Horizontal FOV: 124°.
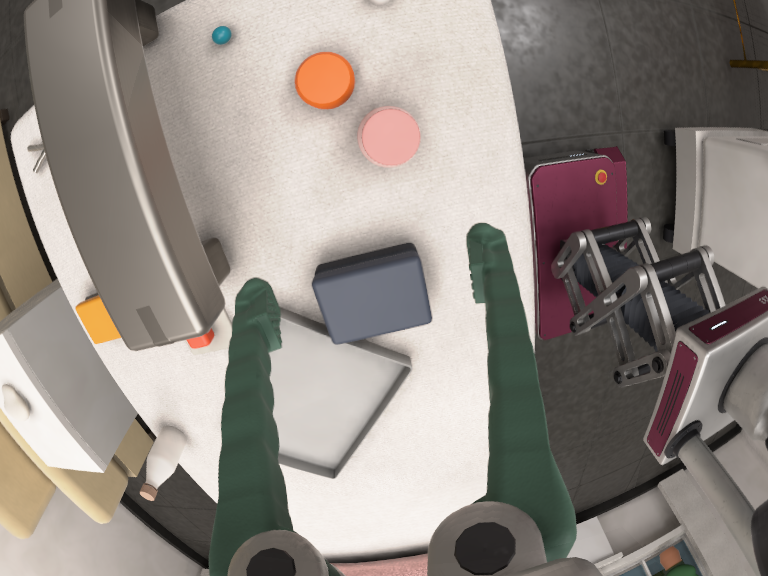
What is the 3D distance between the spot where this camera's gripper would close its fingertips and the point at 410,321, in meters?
0.293

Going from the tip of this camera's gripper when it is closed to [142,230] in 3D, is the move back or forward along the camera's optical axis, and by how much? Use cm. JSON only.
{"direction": "forward", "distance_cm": 8.6}

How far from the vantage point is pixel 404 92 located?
15.47 inches

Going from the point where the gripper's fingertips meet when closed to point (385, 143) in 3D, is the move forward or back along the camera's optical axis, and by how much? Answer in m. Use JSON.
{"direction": "forward", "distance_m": 0.165}

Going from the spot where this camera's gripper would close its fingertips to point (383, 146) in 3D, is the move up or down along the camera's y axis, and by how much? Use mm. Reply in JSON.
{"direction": "up", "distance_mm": 135}

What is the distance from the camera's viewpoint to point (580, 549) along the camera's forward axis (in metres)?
1.961

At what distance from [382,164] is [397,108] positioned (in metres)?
0.068

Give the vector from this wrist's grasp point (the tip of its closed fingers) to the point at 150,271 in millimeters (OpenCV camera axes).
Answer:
(-207, -7, 103)

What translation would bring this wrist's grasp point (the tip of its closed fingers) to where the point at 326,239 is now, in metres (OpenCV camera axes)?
(-0.071, -0.058, 0.298)

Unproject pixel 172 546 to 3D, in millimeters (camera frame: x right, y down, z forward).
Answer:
(-1992, 2435, 2277)

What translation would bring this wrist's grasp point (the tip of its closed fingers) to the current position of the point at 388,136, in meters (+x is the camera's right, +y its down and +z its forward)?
(0.012, -0.145, 0.162)

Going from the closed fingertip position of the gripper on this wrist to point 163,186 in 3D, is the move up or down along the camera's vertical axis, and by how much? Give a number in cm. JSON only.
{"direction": "up", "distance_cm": 8.5}

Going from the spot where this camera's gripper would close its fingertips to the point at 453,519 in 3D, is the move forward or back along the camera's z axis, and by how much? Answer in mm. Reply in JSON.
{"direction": "back", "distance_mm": 125}

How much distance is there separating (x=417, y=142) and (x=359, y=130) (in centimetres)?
6.6

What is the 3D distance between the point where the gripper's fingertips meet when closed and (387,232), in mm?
307

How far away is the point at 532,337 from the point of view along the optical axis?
0.575 m

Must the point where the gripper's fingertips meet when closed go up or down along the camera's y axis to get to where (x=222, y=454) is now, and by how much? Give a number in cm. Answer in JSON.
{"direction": "down", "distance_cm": 4.9}

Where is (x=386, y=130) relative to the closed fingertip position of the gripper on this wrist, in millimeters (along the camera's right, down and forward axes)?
(10, -150, 159)

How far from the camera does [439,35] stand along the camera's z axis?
0.361m

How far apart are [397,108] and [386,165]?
0.065m
